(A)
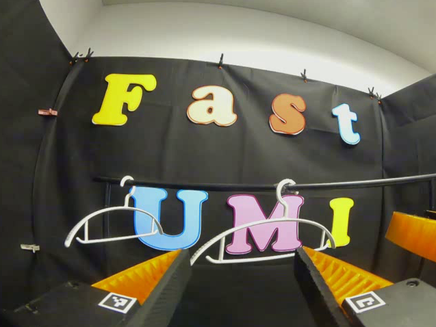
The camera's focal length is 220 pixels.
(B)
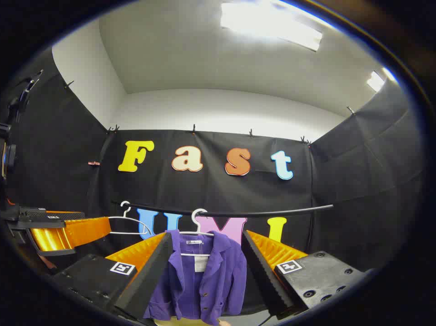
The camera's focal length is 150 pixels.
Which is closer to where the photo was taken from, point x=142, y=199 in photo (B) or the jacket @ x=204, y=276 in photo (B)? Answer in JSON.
{"result": "jacket @ x=204, y=276 in photo (B)"}

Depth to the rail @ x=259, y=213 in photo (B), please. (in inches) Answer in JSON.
{"result_in": 14.9}

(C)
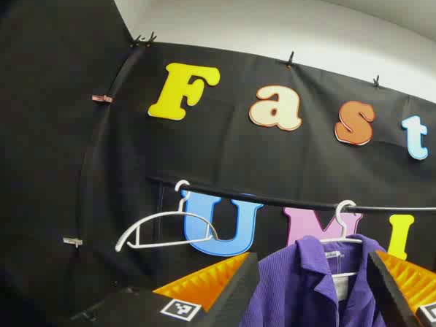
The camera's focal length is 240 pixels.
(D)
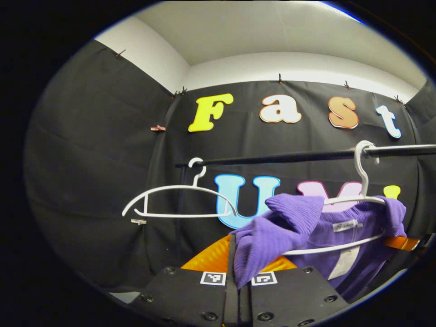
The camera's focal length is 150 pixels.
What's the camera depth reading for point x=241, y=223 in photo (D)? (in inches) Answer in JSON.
{"result_in": 24.8}

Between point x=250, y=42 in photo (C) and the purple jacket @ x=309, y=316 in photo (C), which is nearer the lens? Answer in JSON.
{"result": "purple jacket @ x=309, y=316 in photo (C)"}

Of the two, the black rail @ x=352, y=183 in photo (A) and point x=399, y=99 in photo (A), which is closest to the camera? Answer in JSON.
{"result": "black rail @ x=352, y=183 in photo (A)"}

